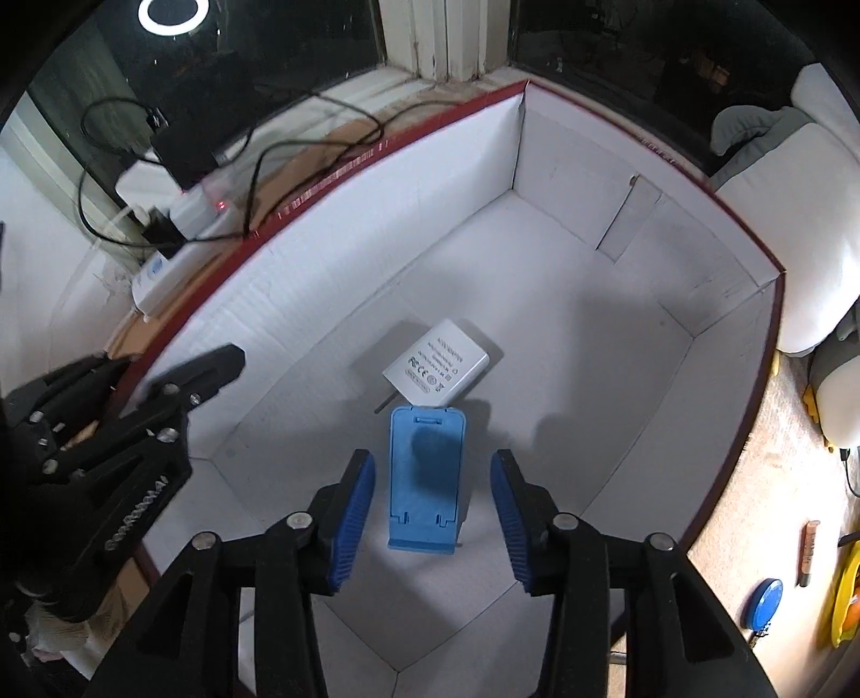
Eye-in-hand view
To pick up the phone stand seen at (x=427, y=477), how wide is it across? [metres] 0.035 m
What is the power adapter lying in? An open white-lined box
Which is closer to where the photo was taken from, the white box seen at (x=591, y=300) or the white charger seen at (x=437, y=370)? the white charger
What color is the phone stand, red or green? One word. Blue
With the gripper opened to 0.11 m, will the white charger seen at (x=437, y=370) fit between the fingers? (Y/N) Y
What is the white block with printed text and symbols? A power adapter
